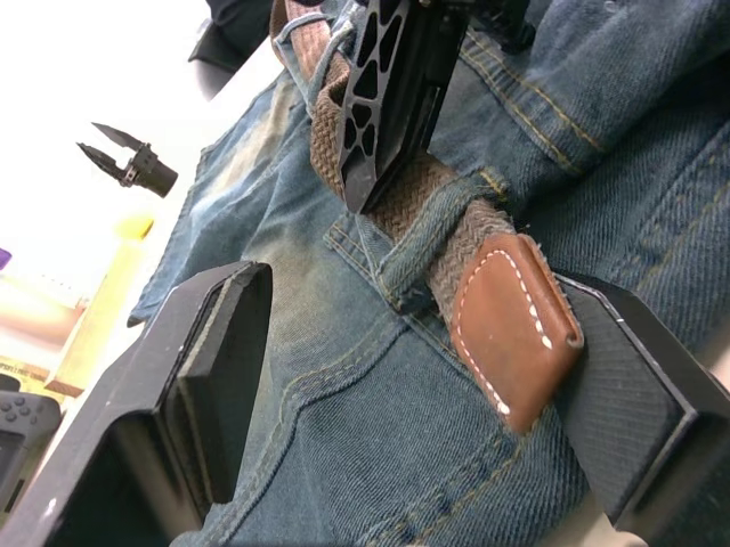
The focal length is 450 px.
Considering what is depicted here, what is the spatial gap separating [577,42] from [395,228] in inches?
3.11

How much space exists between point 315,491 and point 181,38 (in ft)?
3.433

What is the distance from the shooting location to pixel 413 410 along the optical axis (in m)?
0.136

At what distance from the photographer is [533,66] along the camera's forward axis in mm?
154

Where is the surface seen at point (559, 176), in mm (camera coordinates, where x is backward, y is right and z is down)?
(-127, 57, -27)

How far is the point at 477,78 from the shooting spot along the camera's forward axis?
0.190m

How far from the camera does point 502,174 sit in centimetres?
13.3

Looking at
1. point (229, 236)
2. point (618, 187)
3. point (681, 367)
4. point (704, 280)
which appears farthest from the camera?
point (229, 236)

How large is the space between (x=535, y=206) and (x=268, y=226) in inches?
7.42

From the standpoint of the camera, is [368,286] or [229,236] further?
[229,236]

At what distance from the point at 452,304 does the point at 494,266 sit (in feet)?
0.093

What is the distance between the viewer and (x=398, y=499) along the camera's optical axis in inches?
4.81

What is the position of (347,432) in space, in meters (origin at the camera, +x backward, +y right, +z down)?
(-0.151, -0.005, 0.054)

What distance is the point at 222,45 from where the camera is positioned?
2.896 ft

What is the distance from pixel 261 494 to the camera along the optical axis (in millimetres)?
171

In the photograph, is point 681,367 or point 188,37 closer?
point 681,367

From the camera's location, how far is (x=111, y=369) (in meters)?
0.063

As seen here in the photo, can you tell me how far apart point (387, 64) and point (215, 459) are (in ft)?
0.393

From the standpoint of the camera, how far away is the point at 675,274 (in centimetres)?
9.3

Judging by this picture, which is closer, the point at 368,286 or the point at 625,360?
the point at 625,360

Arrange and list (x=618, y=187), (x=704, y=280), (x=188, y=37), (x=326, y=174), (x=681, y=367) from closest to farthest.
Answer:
(x=681, y=367) → (x=704, y=280) → (x=618, y=187) → (x=326, y=174) → (x=188, y=37)

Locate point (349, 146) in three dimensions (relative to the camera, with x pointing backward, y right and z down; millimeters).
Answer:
(-154, -4, -43)

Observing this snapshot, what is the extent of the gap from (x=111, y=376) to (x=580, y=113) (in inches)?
5.00
